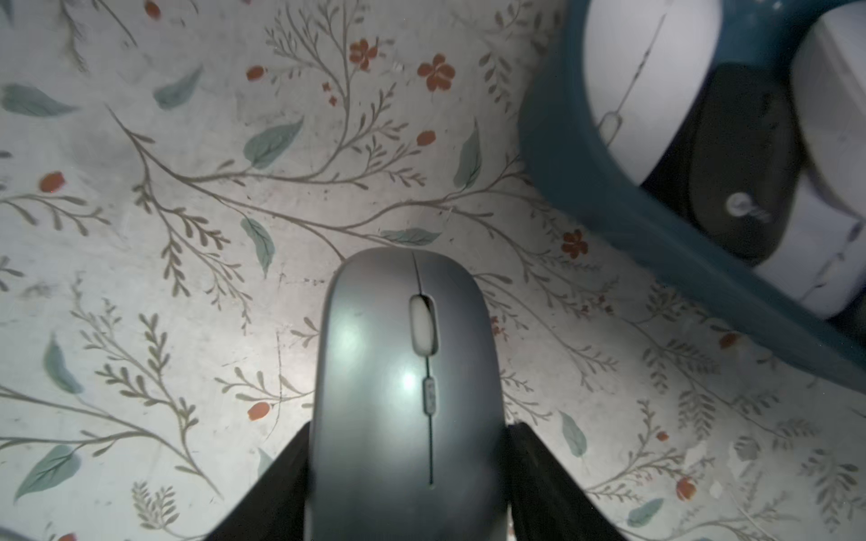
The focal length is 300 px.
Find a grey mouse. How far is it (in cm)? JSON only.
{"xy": [407, 431], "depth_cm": 7.8}
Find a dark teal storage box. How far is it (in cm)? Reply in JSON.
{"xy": [578, 177], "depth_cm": 10.4}
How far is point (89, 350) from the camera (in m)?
0.139
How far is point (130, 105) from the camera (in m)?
0.135
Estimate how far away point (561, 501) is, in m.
0.066
